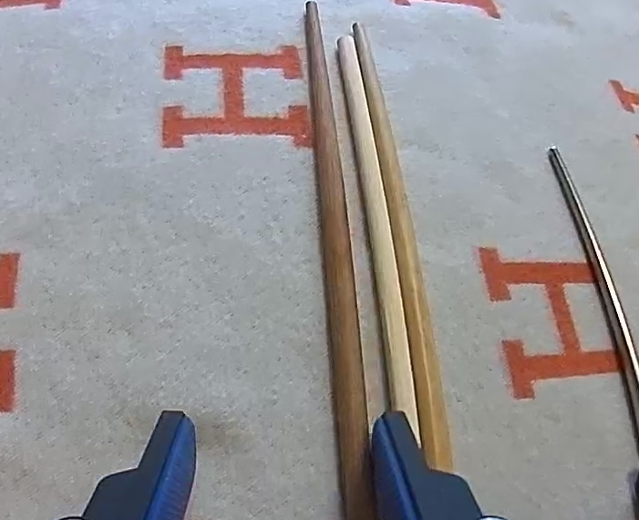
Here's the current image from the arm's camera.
Seen from the camera, the point at (211, 421) lies at a depth of 12.6 centimeters.
The distance between the lens and the point at (235, 111) is 16.6 centimeters.
The z-distance from the camera to the point at (576, 384) is 14.3 centimeters.
The point at (168, 451) is at a depth of 10.2 centimeters.
The camera is separated from the point at (184, 318) by 13.6 centimeters.
The point at (240, 17) lies at roughly 18.5 centimeters from the camera.
The z-distance from the camera to the point at (229, 494) is 12.0 centimeters.
